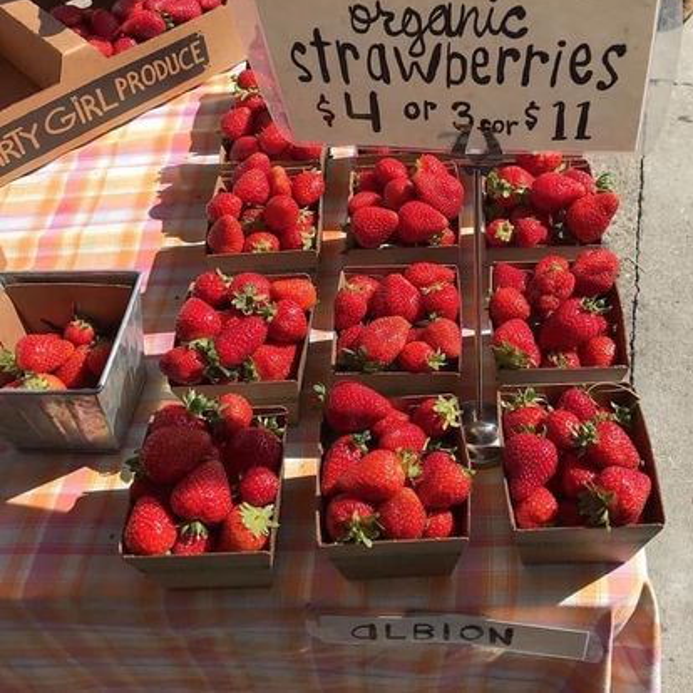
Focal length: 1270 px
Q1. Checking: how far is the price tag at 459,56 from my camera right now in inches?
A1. 34.0 in.

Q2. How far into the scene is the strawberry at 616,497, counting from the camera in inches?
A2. 34.1 in.

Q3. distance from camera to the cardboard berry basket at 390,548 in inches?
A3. 34.1 in.

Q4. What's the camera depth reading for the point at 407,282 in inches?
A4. 41.0 in.

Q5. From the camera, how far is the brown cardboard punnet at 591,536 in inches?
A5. 34.4 in.

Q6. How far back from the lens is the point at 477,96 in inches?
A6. 34.8 in.

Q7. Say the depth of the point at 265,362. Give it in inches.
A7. 39.2 in.

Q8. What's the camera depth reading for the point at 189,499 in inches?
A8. 34.3 in.

